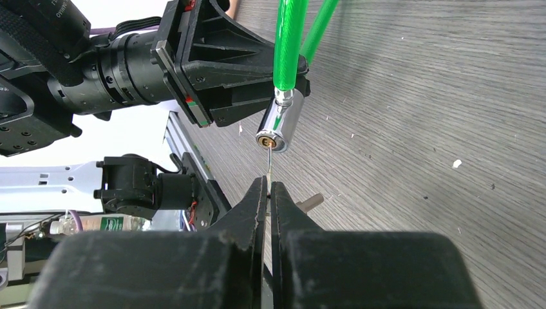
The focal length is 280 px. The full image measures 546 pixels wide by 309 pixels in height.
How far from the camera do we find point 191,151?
1.813 feet

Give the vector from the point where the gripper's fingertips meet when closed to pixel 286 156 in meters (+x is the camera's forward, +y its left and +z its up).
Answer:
(0.144, -0.016, 0.016)

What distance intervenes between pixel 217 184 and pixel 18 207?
258mm

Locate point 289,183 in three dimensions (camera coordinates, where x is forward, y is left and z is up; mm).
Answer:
(286, -15, -28)

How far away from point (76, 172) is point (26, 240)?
53.0 centimetres

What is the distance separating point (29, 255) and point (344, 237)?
1.00m

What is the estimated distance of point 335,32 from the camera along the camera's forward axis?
0.827 feet

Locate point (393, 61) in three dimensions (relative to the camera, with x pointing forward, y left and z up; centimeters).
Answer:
(19.9, -8.6, 6.8)

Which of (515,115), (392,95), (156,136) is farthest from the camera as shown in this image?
(156,136)

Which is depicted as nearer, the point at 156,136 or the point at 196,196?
the point at 196,196

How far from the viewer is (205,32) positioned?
21.5 cm

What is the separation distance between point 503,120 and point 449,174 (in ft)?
0.13

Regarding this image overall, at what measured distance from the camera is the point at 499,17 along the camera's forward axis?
14.9 cm

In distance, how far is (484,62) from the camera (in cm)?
15.3

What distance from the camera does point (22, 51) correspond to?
0.19 meters

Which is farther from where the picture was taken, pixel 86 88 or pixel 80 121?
pixel 80 121

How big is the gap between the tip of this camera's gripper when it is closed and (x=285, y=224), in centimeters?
6.3

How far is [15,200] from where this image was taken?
0.35 metres

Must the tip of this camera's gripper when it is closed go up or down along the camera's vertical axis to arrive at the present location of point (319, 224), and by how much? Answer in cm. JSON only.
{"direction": "down", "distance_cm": 4.4}

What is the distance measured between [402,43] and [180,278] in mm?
214

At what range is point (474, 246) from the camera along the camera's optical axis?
14.8cm

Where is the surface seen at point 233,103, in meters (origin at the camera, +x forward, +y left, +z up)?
(0.210, 0.031, 0.039)

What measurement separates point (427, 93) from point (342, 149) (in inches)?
3.01

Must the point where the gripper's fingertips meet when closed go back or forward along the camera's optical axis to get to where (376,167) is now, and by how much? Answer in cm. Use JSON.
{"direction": "forward", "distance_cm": 5.3}

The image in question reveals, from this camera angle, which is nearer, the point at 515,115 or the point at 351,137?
the point at 515,115

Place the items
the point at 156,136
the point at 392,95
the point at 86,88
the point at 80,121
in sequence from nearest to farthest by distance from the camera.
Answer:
the point at 392,95 < the point at 86,88 < the point at 80,121 < the point at 156,136

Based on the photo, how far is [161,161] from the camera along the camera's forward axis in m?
0.75
